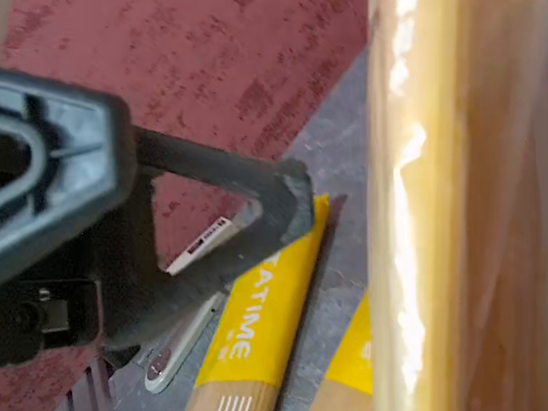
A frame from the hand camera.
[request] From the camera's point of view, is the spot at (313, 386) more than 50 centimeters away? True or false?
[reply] false
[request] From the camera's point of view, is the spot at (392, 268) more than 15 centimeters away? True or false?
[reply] false
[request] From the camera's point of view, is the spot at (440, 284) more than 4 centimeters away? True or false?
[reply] true
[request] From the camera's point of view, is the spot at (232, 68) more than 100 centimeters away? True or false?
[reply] false
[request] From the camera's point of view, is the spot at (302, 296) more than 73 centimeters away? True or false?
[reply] false
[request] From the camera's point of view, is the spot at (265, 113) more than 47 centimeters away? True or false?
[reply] true
